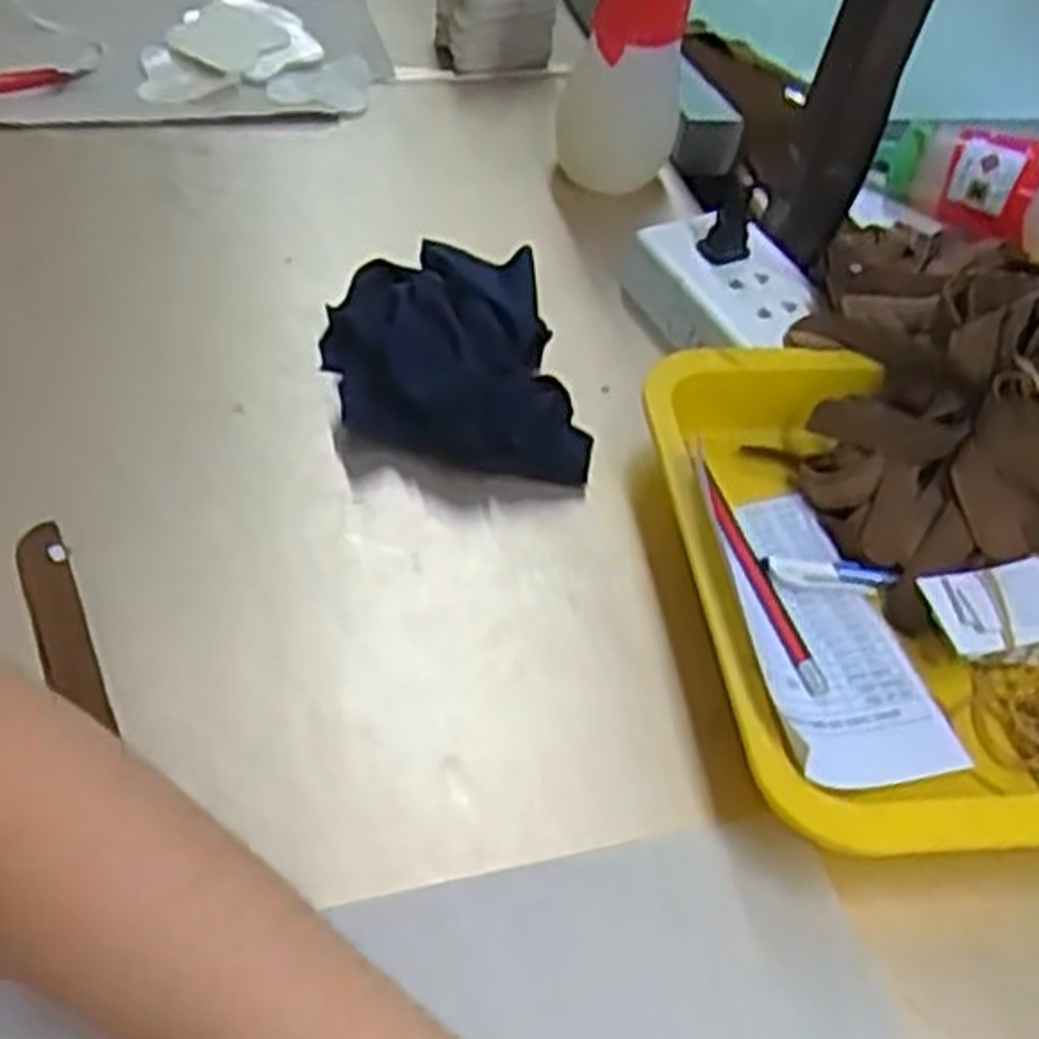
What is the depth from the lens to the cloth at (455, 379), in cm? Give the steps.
Opposite edges: (358, 268), (585, 485)
Real span across the line of sight ≈ 15.6 cm
Apparent span = √((585 − 358)² + (485 − 268)²) = 314 px
Focal length ≈ 1180 px
Distance from the camera = focal length × real span ÷ apparent span = 1180 × 15.6 ÷ 314 = 58.6 cm
